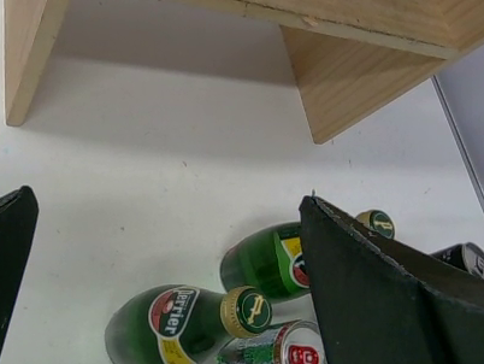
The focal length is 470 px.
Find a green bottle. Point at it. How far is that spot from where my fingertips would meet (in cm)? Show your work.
Where the fingertips would meet: pixel (166, 203), depth ≈ 14.9 cm
Green bottle: pixel (169, 328), depth ≈ 31.2 cm
Forward = object depth - fingertip depth = 31.2 - 14.9 = 16.3 cm
Right of the fingertips ≈ -0.4 cm
Down from the fingertips ≈ 10.2 cm
Total distance = √(forward² + right² + down²) = √(16.3² + (-0.4)² + 10.2²) = 19.2 cm
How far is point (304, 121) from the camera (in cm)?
62.6
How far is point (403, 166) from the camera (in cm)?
68.5
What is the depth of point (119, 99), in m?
0.507
